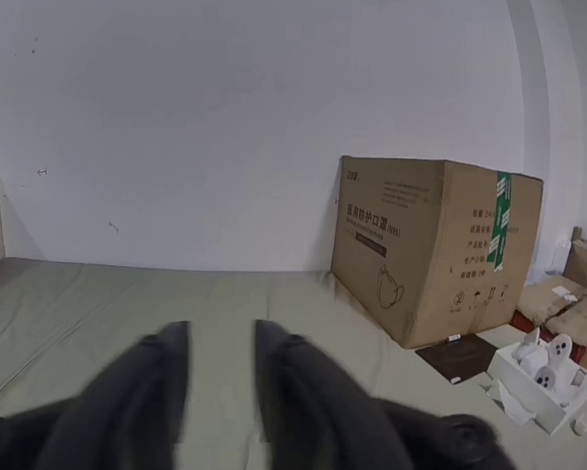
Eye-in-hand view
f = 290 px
how far away is the point at (231, 163) from the point at (473, 135)
[mm] Digits only. Answer: 1293
Estimate, in the real 3D scene, the distance from the point at (243, 304) to the point at (250, 57). [mm] Digits only. Answer: 904
Camera-to-point at (400, 388) range (mm)? Digits only. Answer: 583
Is the point at (344, 129) more in the foreground than the point at (473, 135)? Answer yes or no. Answer: yes
I want to know how far the point at (473, 278) is from the camera. [mm] Digits only. Answer: 746
please estimate depth for the point at (243, 304)
[mm] Digits only. Answer: 899
So how far away from us is the point at (250, 57) in this picture (mm)? Digits only. Answer: 983
depth from camera for the point at (231, 163)
[mm] Digits only. Answer: 1073
